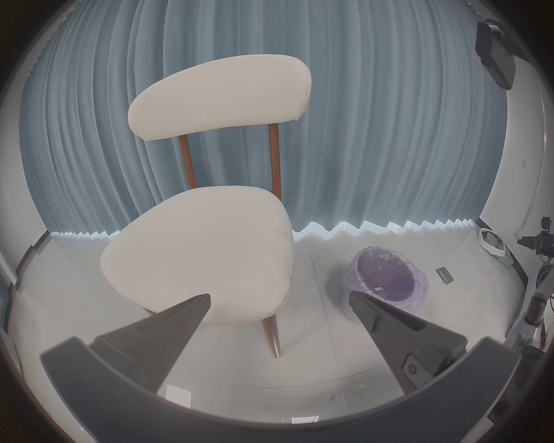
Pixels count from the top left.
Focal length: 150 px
Query: Can you tell me whether pixel (262, 193) or pixel (326, 195) is closer to the camera?
Result: pixel (262, 193)
Query: Can you tell me whether pixel (351, 253) or pixel (238, 281) is closer to the camera?
Result: pixel (238, 281)
Query: Can you tell me whether pixel (335, 313) or pixel (253, 255) is closer to the camera?
Result: pixel (253, 255)
Query: What depth does the camera see pixel (217, 276) at?
Result: about 18.9 centimetres
Query: Estimate the real-world distance between pixel (262, 193) and pixel (326, 195).
Result: about 52.7 centimetres
Query: I need the actual distance from pixel (253, 255) to pixel (335, 313), not the on-screen one.
Result: about 52.5 centimetres
